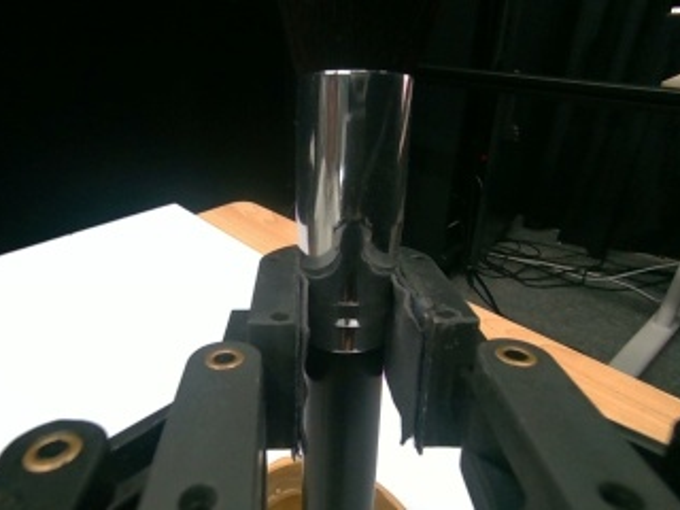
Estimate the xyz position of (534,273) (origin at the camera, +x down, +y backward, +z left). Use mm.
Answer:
(68, -1797, -723)

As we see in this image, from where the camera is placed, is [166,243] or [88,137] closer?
[166,243]

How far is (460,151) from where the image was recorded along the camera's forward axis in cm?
148.1

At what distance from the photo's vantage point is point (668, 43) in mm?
1539

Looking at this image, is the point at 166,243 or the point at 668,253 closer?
the point at 166,243

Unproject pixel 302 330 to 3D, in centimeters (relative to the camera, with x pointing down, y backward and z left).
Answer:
(1.3, -8.0, 0.7)

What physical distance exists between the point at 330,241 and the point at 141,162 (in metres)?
0.71

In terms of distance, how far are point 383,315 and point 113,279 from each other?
37.4cm

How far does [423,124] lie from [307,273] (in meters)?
1.49

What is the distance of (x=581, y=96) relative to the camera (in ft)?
2.95

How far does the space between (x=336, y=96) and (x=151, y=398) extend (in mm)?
261

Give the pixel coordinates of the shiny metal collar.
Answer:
(351, 160)

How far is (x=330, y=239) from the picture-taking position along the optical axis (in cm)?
8.6

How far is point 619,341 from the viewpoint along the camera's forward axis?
1.47 metres

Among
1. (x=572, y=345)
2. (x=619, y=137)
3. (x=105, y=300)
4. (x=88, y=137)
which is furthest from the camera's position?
(x=619, y=137)

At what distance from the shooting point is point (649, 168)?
167.8 centimetres

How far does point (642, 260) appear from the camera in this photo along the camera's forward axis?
184.1 cm

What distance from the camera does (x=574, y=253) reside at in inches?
74.38
